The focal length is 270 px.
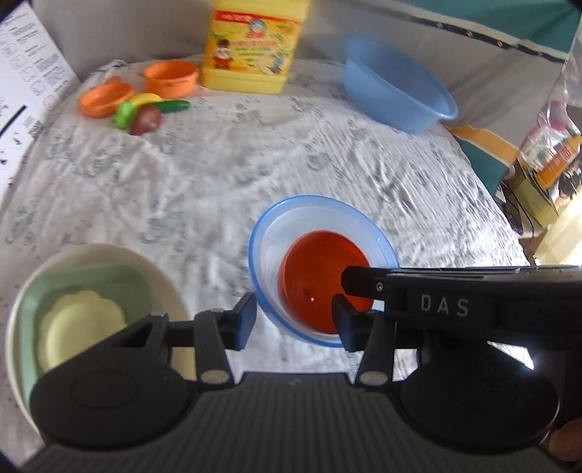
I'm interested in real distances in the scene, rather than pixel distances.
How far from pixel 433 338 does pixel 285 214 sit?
11.0 cm

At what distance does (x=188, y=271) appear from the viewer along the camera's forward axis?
0.224 metres

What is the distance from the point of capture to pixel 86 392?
43 mm

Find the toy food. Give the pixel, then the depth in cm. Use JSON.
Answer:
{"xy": [145, 116], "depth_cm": 29.7}

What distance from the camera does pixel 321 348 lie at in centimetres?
21.5

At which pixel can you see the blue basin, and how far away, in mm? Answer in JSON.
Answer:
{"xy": [400, 95], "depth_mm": 381}

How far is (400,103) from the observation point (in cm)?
40.2

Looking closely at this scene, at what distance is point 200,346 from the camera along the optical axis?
0.246 ft

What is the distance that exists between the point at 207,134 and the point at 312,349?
0.948ft

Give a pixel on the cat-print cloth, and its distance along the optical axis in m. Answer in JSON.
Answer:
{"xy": [226, 170], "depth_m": 0.302}

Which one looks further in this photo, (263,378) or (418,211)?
(418,211)

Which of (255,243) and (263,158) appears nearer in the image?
(255,243)

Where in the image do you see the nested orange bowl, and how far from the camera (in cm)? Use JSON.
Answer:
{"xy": [316, 269], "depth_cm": 15.7}

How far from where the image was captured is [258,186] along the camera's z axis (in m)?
0.301

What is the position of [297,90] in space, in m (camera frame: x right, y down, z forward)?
(0.007, -0.274, 0.470)

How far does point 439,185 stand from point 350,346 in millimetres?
411

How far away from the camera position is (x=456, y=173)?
46.3 centimetres

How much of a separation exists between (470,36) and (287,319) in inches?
29.68

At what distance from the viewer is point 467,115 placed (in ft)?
1.946

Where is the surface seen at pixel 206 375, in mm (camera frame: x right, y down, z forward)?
(-23, 37, 61)

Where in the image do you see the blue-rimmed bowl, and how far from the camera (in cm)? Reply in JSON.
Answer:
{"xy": [269, 254], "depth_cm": 14.9}

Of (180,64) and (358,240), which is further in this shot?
(180,64)
